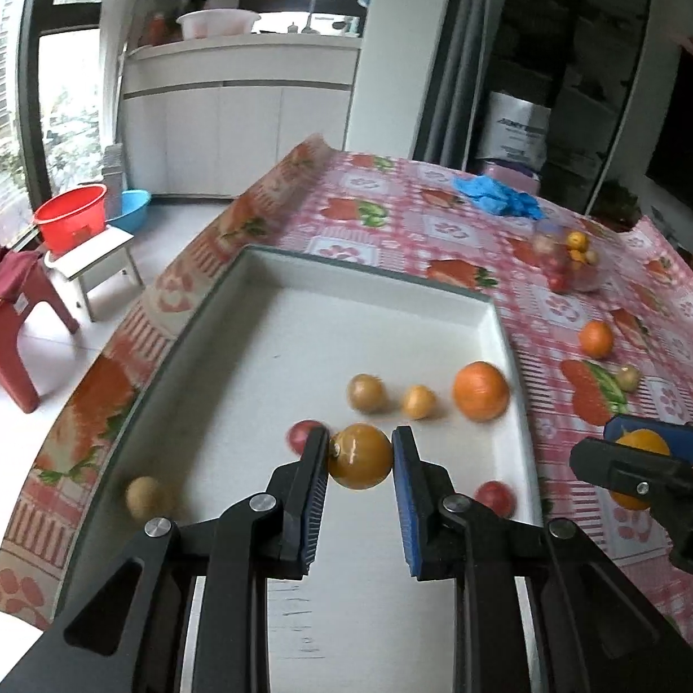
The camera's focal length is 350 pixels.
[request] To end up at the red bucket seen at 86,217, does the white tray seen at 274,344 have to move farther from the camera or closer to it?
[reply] farther
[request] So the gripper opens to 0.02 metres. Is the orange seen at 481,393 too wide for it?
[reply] yes
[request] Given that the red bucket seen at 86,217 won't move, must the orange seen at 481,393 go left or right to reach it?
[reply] left
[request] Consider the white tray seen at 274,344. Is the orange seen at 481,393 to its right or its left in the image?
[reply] right
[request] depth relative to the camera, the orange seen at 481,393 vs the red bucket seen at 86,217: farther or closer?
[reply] closer
